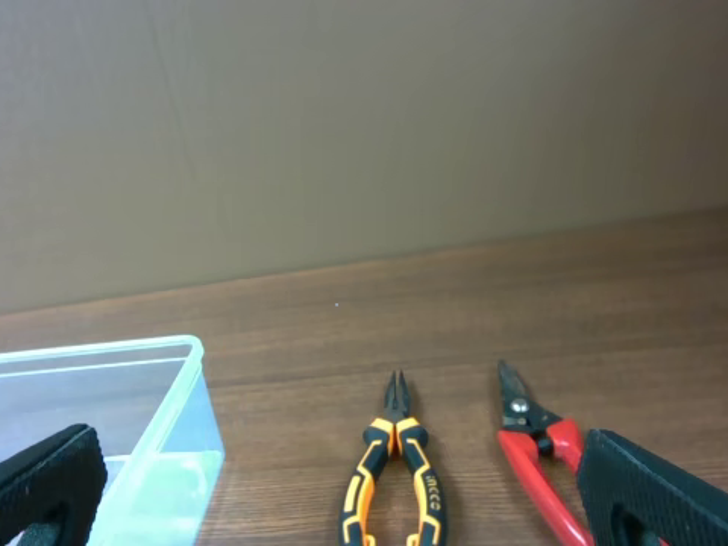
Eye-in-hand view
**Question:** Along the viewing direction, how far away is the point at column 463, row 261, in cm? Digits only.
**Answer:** 59.6

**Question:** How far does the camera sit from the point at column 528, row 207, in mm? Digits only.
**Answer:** 615

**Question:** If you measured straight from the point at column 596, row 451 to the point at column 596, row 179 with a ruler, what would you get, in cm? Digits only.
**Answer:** 57.9

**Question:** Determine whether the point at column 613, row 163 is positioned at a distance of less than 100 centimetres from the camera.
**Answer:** Yep

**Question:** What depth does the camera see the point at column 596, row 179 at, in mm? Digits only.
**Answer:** 600

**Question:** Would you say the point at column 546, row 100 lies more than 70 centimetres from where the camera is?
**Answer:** Nope

